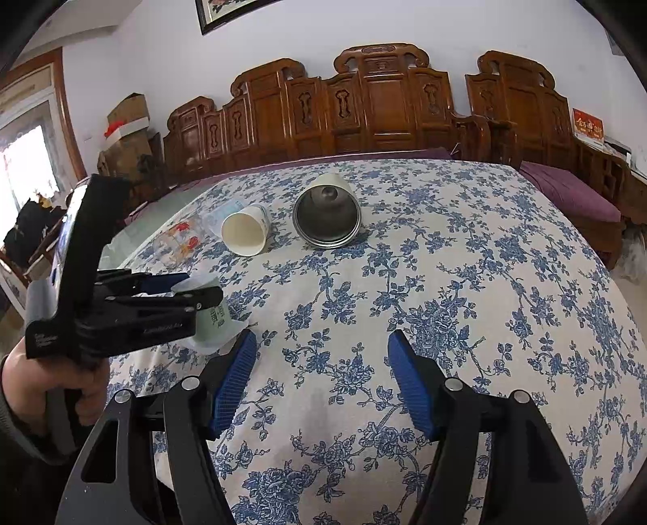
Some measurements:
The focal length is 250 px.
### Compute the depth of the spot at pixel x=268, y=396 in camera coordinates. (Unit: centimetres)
Seen from the camera, the spot at pixel x=268, y=396 lies at a depth of 18.8 centimetres.

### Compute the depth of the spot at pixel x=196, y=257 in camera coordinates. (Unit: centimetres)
Seen from the camera, the spot at pixel x=196, y=257 lies at a depth of 40.3 centimetres.

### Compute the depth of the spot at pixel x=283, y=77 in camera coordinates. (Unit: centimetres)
Seen from the camera, the spot at pixel x=283, y=77 lies at a depth of 113.2 centimetres.

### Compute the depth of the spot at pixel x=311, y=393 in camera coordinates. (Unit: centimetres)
Seen from the camera, the spot at pixel x=311, y=393 lies at a depth of 18.6 centimetres.

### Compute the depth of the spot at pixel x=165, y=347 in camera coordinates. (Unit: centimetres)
Seen from the camera, the spot at pixel x=165, y=347 lies at a depth of 24.8 centimetres.

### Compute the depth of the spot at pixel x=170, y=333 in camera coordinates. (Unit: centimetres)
Seen from the camera, the spot at pixel x=170, y=333 lies at a depth of 13.3 centimetres.

